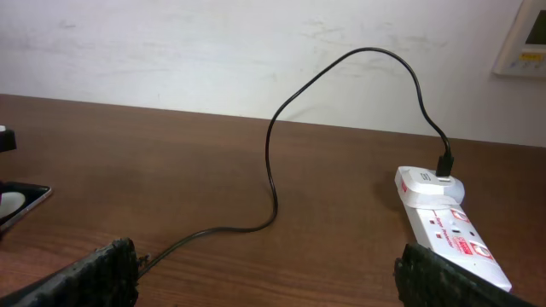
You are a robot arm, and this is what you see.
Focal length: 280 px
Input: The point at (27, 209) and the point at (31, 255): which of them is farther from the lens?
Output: the point at (27, 209)
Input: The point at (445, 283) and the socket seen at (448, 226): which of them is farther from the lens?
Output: the socket seen at (448, 226)
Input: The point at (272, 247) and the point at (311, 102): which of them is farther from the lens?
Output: the point at (311, 102)
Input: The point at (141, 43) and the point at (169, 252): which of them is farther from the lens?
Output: the point at (141, 43)
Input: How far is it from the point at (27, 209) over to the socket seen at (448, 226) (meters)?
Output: ~0.513m
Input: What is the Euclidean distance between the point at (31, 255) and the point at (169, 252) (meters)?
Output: ~0.143m
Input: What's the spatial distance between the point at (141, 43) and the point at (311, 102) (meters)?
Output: ~0.389m
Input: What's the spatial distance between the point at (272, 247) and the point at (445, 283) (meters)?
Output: ~0.257m
